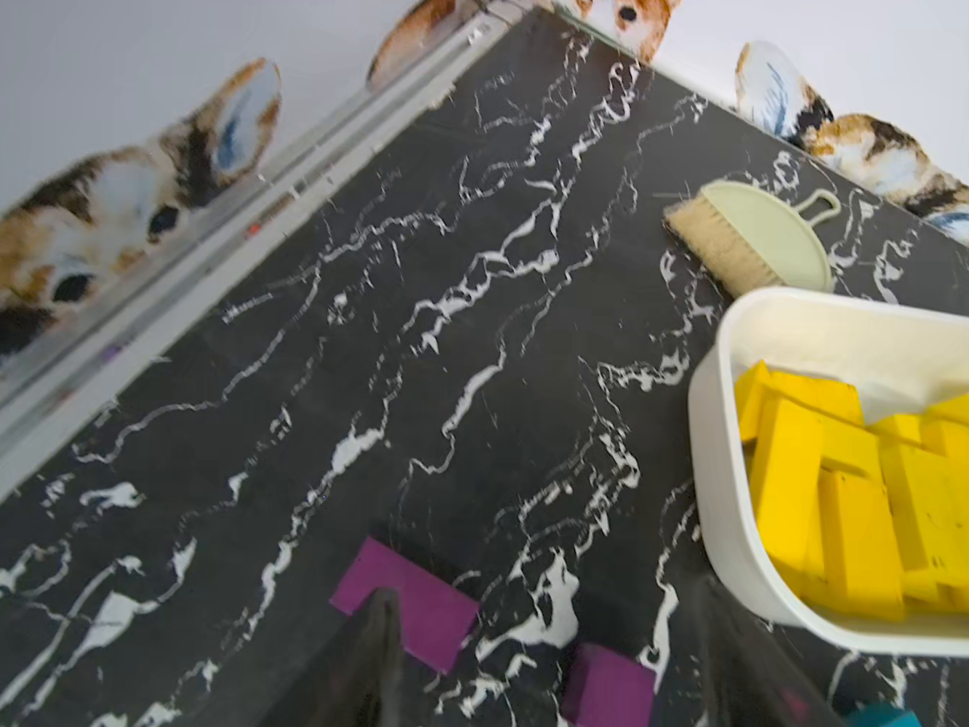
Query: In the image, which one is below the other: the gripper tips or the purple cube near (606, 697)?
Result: The purple cube near (606, 697).
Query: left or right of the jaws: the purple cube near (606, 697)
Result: Right.
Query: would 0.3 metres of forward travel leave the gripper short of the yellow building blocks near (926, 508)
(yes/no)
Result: No.
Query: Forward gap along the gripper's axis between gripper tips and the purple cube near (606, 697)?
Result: 2.1 inches.
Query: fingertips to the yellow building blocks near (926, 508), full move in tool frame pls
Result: Right 7.5 inches, down 3.8 inches, forward 4.8 inches.
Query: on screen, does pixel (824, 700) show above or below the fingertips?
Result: Below.
